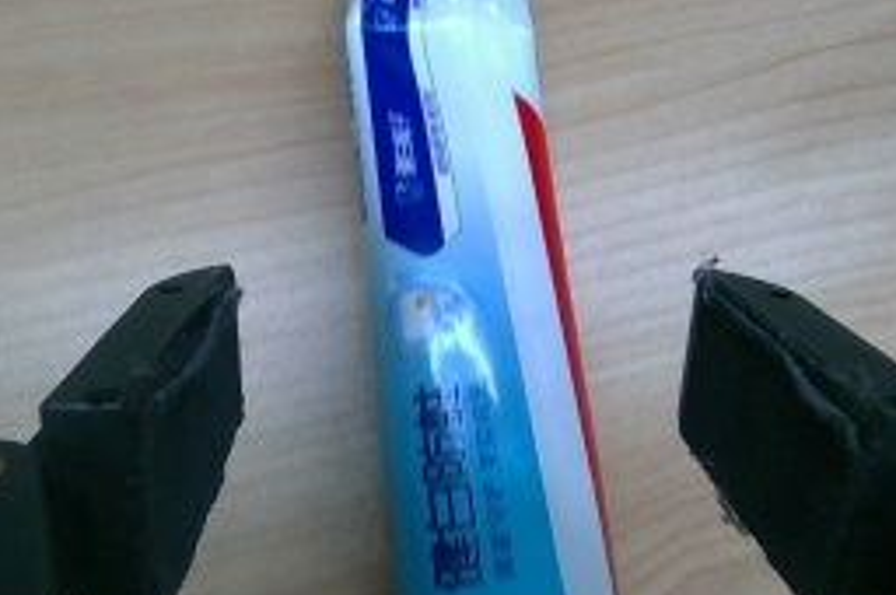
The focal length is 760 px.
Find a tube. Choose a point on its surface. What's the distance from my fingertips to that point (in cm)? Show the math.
Where the fingertips would meet: pixel (461, 320), depth ≈ 11.2 cm
Tube: pixel (484, 383), depth ≈ 12.6 cm
Ahead = object depth - fingertip depth = 12.6 - 11.2 = 1.4 cm
Right of the fingertips ≈ 0.5 cm
Down from the fingertips ≈ 1.1 cm
Straight-line distance = √(ahead² + right² + down²) = √(1.4² + 0.5² + 1.1²) = 1.8 cm
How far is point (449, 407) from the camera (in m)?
0.124
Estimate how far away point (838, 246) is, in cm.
18.3
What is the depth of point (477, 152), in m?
0.152
